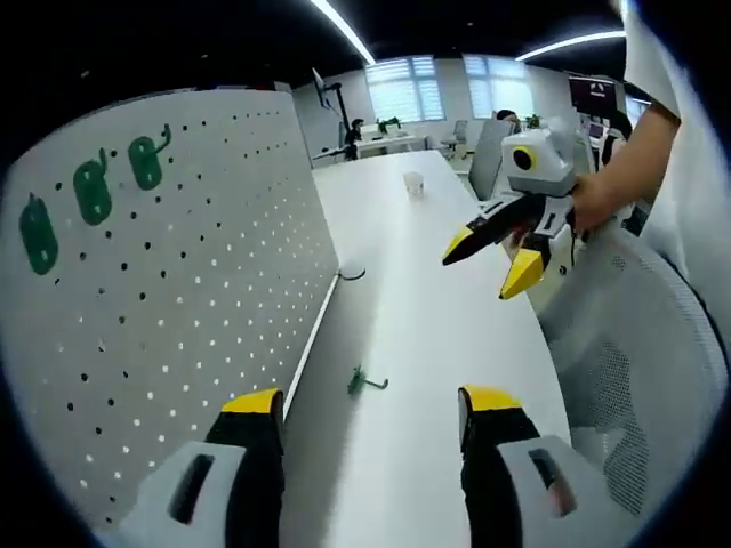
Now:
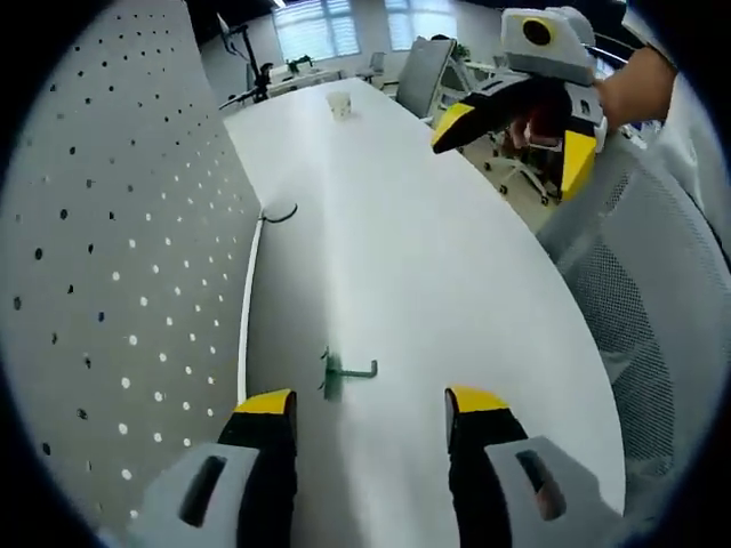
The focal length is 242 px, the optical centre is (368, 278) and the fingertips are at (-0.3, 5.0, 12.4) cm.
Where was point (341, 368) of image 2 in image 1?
[365, 378]
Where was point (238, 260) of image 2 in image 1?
[312, 303]
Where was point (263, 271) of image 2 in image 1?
[329, 316]
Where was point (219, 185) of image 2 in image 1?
[305, 240]
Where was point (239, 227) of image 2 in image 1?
[318, 277]
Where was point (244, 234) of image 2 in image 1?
[321, 284]
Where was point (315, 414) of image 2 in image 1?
[338, 408]
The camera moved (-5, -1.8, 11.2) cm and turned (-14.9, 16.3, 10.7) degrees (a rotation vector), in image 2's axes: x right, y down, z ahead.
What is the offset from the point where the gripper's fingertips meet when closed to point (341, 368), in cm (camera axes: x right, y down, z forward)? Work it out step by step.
In image 1: (365, 378)
Lens distortion: too large to triangulate
Estimated depth: about 19.5 cm
Right of the camera: about -2.3 cm
Down from the camera: about 7.6 cm
Offset = (right, down, depth) - fingertips = (-2.3, 7.6, 19.5) - (-0.3, 5.0, 12.4) = (-2.0, 2.6, 7.1) cm
If I closed now, would that point be between the fingertips? no
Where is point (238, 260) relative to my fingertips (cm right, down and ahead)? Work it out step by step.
In image 1: (312, 303)
Lens distortion: small
Corrected for the turn = (312, 303) rotated by (14.9, -16.3, -10.7) degrees = (232, 257)
Parallax in x = 232 - 238 = -6 px, too small to triangulate
Estimated depth: about 24.1 cm
Right of the camera: about -14.5 cm
Down from the camera: about -2.0 cm
Offset = (right, down, depth) - fingertips = (-14.5, -2.0, 24.1) - (-0.3, 5.0, 12.4) = (-14.2, -7.0, 11.7) cm
If I closed now, would that point be between the fingertips? no
